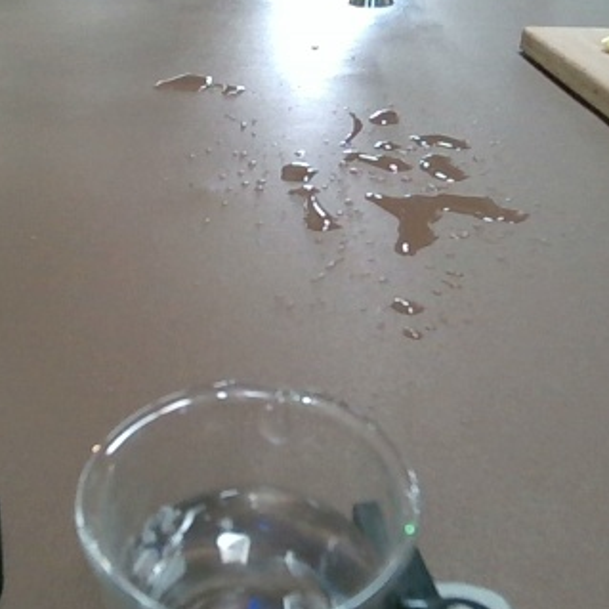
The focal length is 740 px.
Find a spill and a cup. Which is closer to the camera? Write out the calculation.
Spill: pixel (417, 210), depth ≈ 32.4 cm
Cup: pixel (249, 592), depth ≈ 14.4 cm
Compare the depths: 14.4 < 32.4
Answer: cup
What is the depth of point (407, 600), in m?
0.117
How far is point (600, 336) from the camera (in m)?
0.239
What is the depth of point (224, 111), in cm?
45.3
